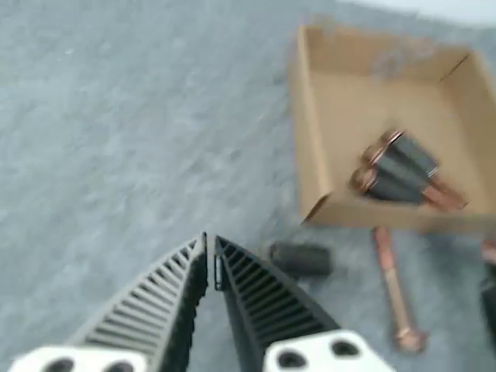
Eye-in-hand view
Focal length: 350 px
the loose black sleeve width across - 16 mm
3D distance between the cardboard box at (306, 124) and the bare copper bolt at (394, 290) - 102 mm
the loose black sleeve len - 30 mm
